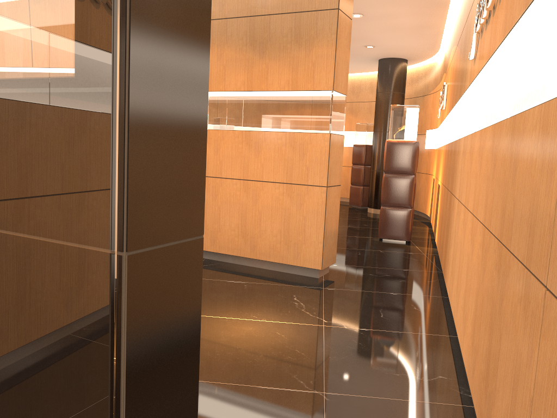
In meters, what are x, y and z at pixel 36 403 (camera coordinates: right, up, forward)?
(-0.58, -0.47, 1.16)

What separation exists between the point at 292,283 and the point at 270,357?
170cm

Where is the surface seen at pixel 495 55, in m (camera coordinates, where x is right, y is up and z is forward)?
(1.17, 0.83, 2.61)

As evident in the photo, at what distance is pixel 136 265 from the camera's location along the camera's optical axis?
4.84ft

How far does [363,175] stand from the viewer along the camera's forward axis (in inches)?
445

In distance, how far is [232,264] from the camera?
5257 mm

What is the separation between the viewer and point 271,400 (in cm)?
245

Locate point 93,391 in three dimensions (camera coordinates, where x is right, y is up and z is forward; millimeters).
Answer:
(-528, -521, 1380)

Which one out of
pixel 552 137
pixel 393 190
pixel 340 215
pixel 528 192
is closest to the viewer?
pixel 552 137

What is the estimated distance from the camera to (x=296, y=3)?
15.3ft

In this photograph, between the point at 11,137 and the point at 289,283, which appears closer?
the point at 11,137

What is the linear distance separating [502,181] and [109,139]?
1.59m

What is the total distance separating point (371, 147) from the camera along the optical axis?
1131 cm

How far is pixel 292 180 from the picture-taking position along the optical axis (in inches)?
191

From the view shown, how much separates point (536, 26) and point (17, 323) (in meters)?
1.84

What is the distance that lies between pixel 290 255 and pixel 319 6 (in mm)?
2436

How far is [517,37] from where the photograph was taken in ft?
6.62

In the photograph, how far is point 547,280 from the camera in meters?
1.28

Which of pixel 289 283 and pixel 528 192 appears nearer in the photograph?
pixel 528 192

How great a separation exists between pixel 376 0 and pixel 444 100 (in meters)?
1.76

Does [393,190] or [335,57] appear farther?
[393,190]

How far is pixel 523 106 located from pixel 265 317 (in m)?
2.44

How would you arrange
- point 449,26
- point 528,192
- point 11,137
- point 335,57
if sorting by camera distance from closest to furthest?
point 11,137
point 528,192
point 335,57
point 449,26
